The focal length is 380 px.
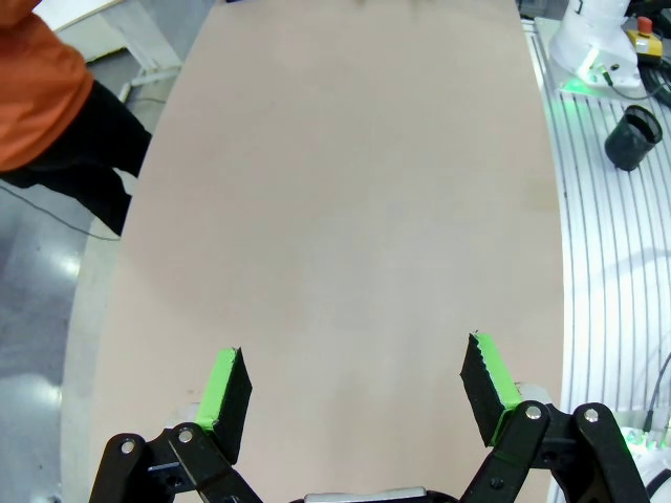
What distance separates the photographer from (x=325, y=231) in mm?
467

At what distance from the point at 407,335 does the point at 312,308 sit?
0.372 ft

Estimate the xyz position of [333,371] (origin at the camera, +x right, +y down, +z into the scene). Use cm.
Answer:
(-0.1, 12.8, 41.3)

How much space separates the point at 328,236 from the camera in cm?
46.4

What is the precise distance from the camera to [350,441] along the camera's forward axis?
0.385 meters

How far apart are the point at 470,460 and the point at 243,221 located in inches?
15.91

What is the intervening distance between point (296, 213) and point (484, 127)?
28.1 centimetres

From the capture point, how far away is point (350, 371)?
410 mm

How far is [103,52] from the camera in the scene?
1.911 meters

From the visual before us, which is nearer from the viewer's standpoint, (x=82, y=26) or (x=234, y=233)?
(x=234, y=233)

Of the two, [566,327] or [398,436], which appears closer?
[398,436]

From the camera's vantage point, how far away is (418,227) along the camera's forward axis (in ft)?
1.459

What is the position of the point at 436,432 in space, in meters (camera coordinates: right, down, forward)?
(0.109, 0.189, 0.370)

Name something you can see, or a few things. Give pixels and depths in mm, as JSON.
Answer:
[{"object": "bare tabletop", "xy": [345, 190], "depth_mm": 479}]

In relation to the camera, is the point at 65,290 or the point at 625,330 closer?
the point at 625,330

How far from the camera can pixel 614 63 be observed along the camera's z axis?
0.556 m

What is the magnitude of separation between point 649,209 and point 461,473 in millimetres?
566

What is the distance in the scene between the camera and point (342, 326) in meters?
0.427
